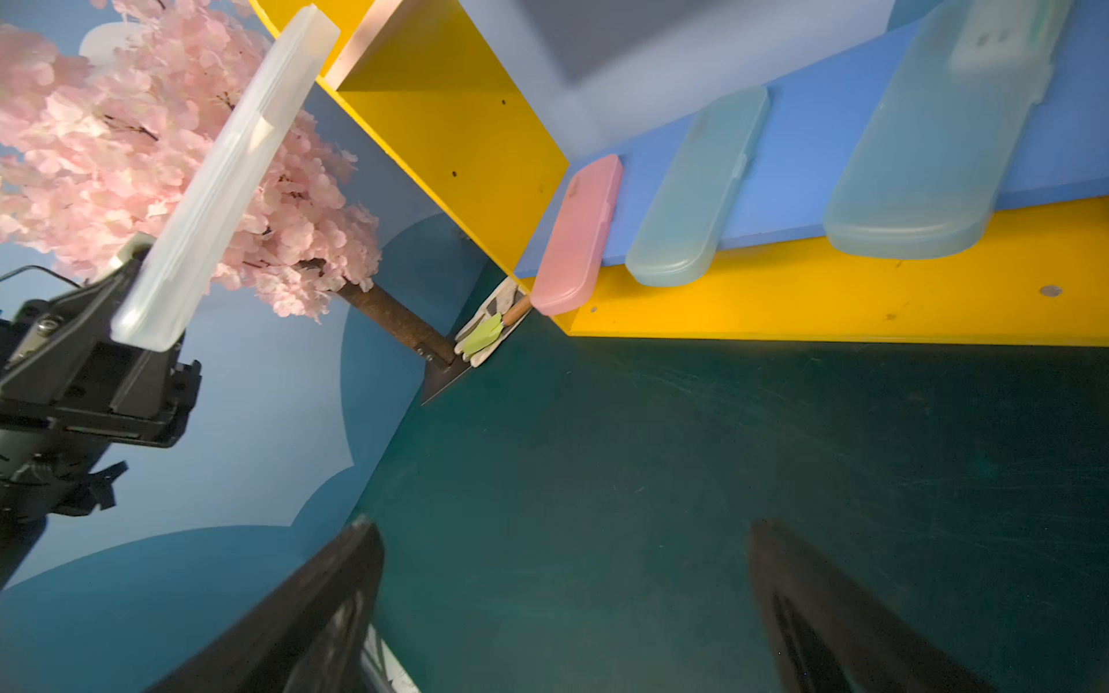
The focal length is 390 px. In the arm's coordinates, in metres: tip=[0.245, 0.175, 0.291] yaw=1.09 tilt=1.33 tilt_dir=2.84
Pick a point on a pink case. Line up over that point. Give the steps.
Pink case: pixel (575, 246)
Spot straight below the gripper: (822, 689)
Gap right in the picture ≈ -0.064 m
Gap up in the picture ≈ 0.328 m
Picture right, in the arm's axes = (cos(yaw), sin(yaw)) = (cos(1.09), sin(1.09)) = (0.462, 0.887)
Picture up, in the arm's axes = (-sin(yaw), cos(yaw)) = (-0.887, 0.462)
Move = gap right × picture right + gap up × picture up = -0.064 × (0.462, 0.887) + 0.328 × (-0.887, 0.462) = (-0.321, 0.095) m
Goal = tip + move = (0.245, 0.175) + (-0.321, 0.095) = (-0.076, 0.270) m
Length of the move = √((-0.321)² + 0.095²) = 0.335 m
Lined up before moving (within 0.02 m)? 0.335 ≥ 0.02, so no
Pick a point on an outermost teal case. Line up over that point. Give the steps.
Outermost teal case: pixel (672, 251)
Spot straight below the gripper: (822, 689)
Gap right in the picture ≈ 0.027 m (as if seen from straight overhead; perspective puts the point's pixel left of the landing spot)
Gap up in the picture ≈ 0.245 m
Picture right, in the arm's axes = (cos(yaw), sin(yaw)) = (cos(1.09), sin(1.09)) = (0.462, 0.887)
Picture up, in the arm's axes = (-sin(yaw), cos(yaw)) = (-0.887, 0.462)
Move = gap right × picture right + gap up × picture up = 0.027 × (0.462, 0.887) + 0.245 × (-0.887, 0.462) = (-0.205, 0.137) m
Goal = tip + move = (0.245, 0.175) + (-0.205, 0.137) = (0.040, 0.312) m
Length of the move = √((-0.205)² + 0.137²) = 0.247 m
Lined up before moving (within 0.02 m)? 0.247 ≥ 0.02, so no
